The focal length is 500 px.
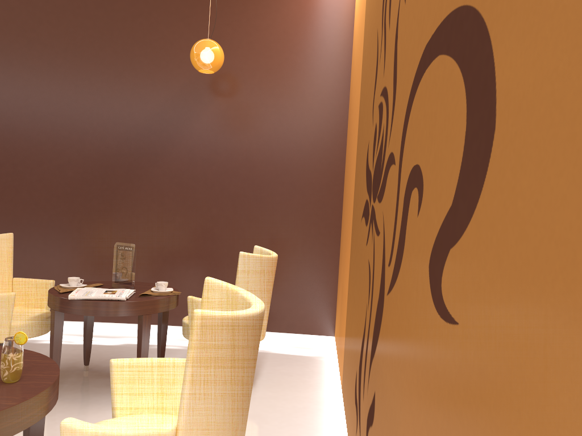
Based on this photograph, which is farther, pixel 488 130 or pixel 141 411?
pixel 141 411

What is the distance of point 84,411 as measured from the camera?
3.12 meters

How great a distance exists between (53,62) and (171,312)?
270 centimetres

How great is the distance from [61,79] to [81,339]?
2.51 metres

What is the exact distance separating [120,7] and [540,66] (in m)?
5.17

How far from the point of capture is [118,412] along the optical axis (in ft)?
6.52

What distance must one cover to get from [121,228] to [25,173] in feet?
3.44

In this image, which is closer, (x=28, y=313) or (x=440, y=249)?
(x=440, y=249)

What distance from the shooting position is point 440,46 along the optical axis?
1.06 m

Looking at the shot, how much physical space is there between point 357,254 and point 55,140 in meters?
3.49

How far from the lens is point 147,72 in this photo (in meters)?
4.98

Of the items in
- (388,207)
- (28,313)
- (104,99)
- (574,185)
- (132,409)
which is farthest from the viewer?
(104,99)

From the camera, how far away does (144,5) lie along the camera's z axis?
497cm

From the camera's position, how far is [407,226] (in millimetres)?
1324

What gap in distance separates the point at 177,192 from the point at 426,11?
405 cm

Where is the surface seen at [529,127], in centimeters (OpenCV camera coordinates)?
(27, -10, 58)

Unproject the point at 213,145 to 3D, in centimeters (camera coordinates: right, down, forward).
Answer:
(-77, -72, 501)

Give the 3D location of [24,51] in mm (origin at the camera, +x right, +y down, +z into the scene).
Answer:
(-2561, -1599, 4848)

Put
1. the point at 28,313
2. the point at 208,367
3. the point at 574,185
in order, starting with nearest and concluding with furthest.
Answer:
the point at 574,185 < the point at 208,367 < the point at 28,313

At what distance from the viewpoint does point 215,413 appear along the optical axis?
4.92ft

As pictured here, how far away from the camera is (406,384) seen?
1.20 meters

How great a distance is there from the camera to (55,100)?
4.90 meters

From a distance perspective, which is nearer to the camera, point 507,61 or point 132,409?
point 507,61
